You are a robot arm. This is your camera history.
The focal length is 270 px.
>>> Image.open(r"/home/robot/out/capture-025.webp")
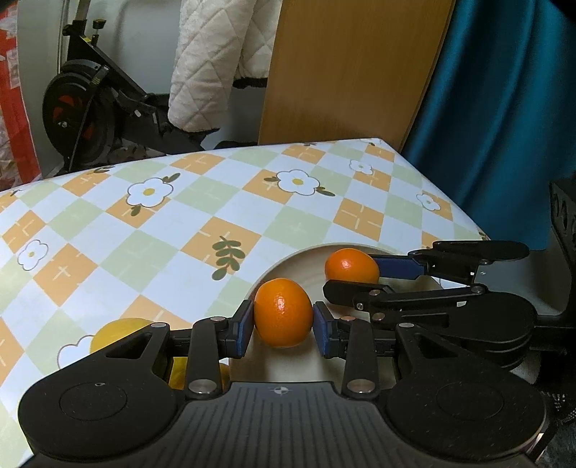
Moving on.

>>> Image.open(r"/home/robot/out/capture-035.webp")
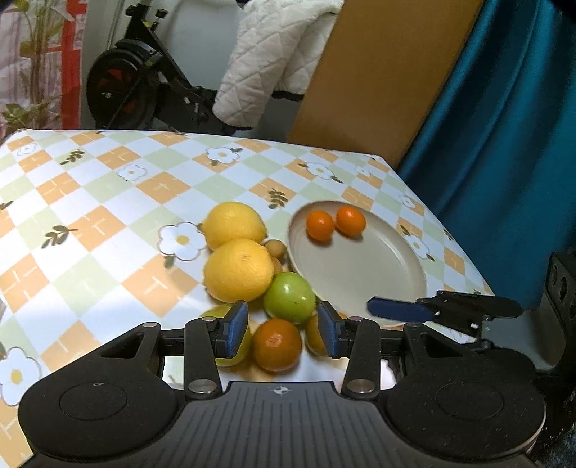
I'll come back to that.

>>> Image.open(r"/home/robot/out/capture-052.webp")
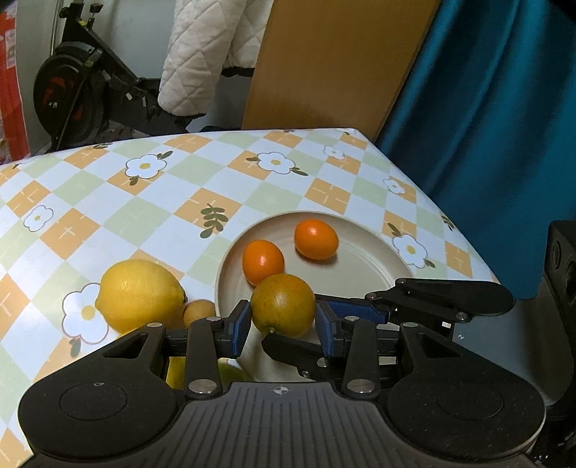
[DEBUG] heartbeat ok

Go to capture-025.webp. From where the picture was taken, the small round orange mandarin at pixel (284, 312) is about one hundred forty-two millimetres away.
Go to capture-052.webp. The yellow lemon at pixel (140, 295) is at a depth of one hundred fifty-three millimetres.
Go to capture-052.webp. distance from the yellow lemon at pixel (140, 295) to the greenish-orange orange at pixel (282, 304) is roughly ninety millimetres
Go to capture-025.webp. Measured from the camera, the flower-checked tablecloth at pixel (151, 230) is two hundred forty millimetres away.
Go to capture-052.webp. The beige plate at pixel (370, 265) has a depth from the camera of two hundred seventy-four millimetres.
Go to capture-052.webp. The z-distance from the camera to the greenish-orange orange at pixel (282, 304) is one hundred forty-nine millimetres.
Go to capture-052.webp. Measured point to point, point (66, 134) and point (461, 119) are one thousand four hundred thirteen millimetres apart.
